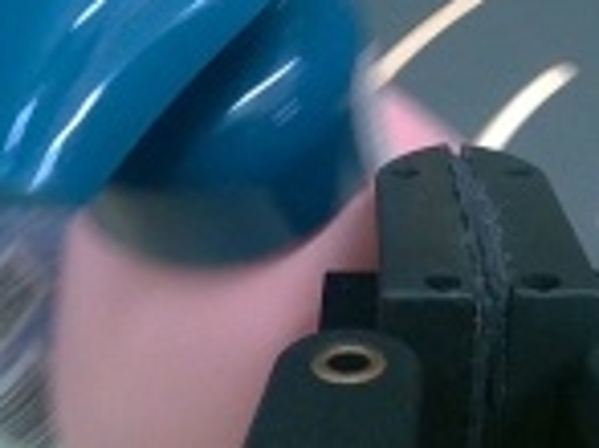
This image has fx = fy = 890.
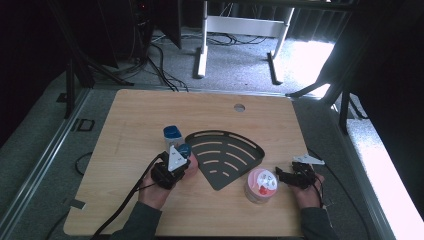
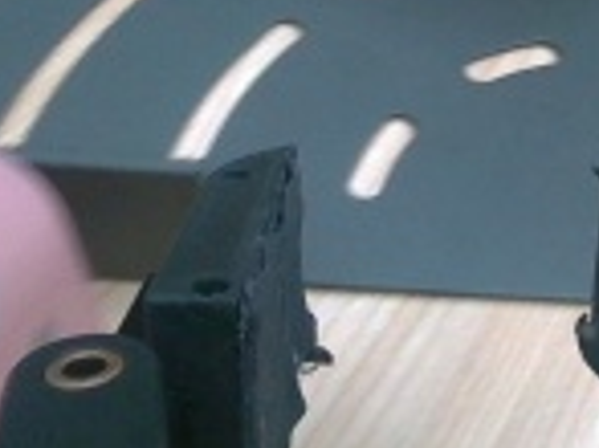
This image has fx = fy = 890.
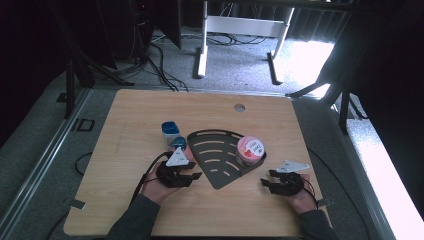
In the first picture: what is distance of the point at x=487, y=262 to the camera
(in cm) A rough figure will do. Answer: 9 centimetres.
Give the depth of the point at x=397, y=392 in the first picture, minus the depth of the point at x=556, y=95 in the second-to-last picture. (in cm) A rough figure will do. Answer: -14 centimetres.
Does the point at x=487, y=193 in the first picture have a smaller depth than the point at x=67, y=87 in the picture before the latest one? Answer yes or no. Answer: Yes.
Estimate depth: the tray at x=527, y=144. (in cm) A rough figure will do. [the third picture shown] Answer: 20 centimetres.
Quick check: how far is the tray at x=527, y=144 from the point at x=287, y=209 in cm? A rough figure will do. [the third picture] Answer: 12 centimetres.
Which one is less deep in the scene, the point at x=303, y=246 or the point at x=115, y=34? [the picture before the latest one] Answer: The point at x=303, y=246.
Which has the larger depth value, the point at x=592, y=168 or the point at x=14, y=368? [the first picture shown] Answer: The point at x=592, y=168.
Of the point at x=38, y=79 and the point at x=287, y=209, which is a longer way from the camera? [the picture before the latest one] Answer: The point at x=38, y=79.
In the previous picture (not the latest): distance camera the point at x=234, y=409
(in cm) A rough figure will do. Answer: 8 centimetres.
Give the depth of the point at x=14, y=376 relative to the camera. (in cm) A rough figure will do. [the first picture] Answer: 16 centimetres.
